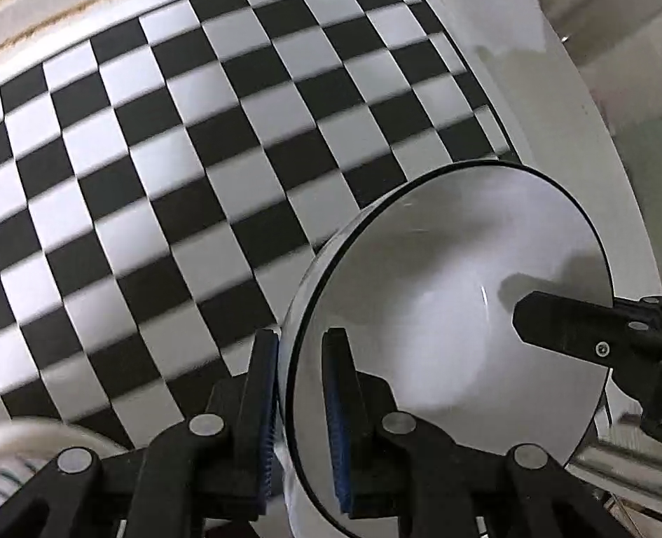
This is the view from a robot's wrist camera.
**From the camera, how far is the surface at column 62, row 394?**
Looks like 24.7 centimetres.

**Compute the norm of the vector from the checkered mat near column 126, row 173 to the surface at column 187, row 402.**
Somewhere around 16.2 centimetres.

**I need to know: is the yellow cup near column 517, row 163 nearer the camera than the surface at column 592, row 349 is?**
I don't see a yellow cup.

